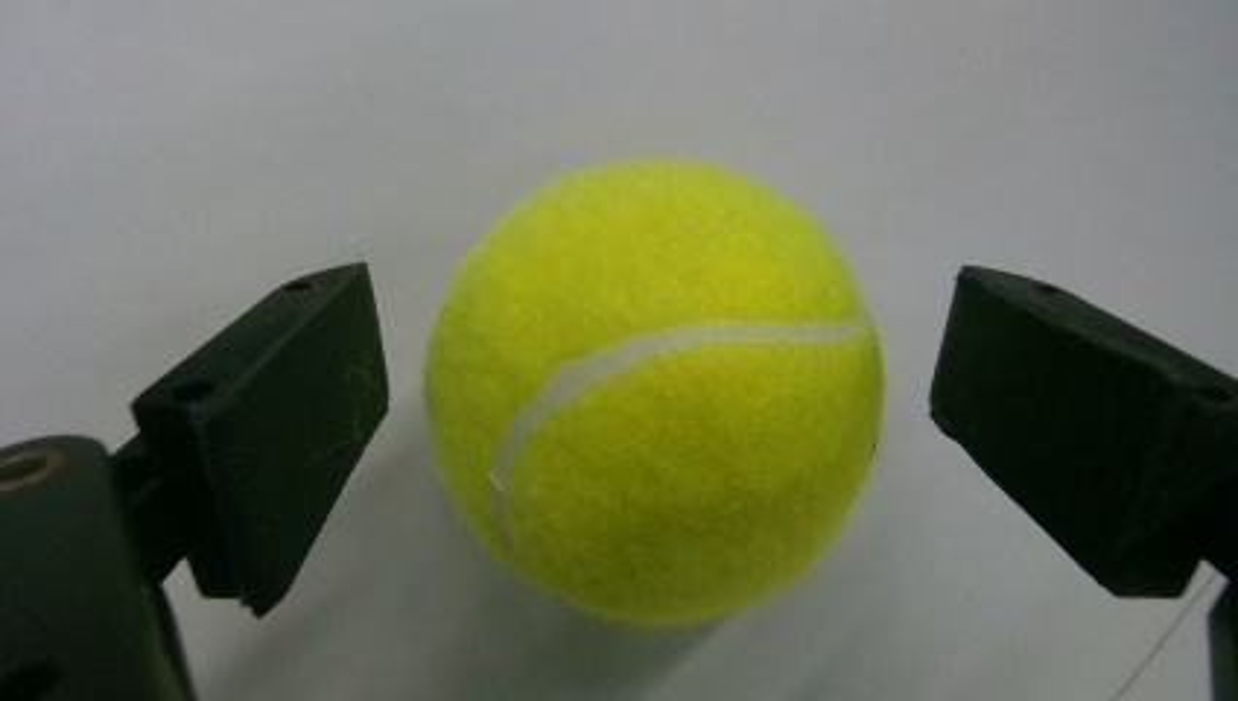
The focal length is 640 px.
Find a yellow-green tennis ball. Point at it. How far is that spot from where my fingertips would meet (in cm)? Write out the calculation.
Where the fingertips would meet: pixel (646, 323), depth ~ 10.8 cm
Yellow-green tennis ball: pixel (655, 360), depth ~ 6.6 cm
Ahead = object depth - fingertip depth = 6.6 - 10.8 = -4.2 cm
Right of the fingertips ~ -0.1 cm
Down from the fingertips ~ 0.6 cm
Distance = sqrt(ahead**2 + right**2 + down**2) = sqrt((-4.2)**2 + (-0.1)**2 + 0.6**2) = 4.2 cm
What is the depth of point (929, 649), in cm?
12.4
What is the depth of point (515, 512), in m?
0.072
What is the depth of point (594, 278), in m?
0.069
